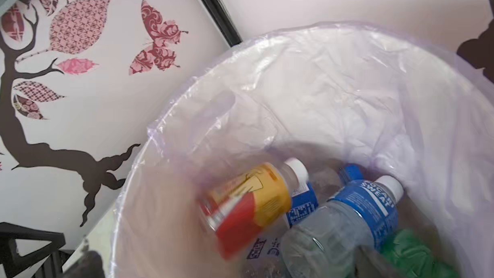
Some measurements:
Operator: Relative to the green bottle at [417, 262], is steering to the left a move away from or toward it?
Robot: away from
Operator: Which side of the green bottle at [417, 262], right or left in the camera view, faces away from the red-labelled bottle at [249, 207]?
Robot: right
